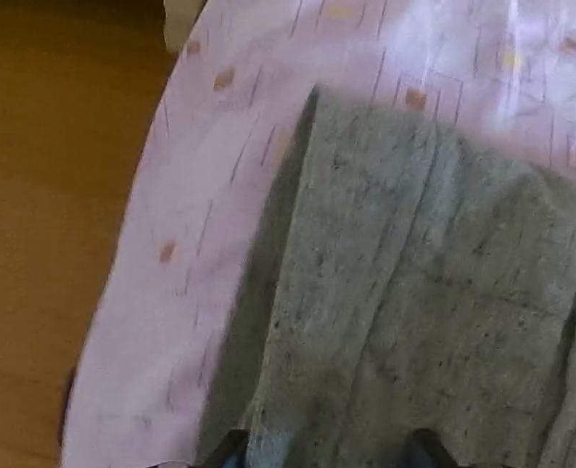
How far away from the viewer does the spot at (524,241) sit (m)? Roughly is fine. Close to 0.16 metres.
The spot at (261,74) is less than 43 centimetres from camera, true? yes
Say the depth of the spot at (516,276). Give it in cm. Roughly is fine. It's roughly 15 centimetres from the lens.
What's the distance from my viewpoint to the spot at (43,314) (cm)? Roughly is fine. About 60 centimetres from the camera.
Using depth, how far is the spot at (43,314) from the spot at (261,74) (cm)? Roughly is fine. The distance is about 52 centimetres.
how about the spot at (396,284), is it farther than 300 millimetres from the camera no
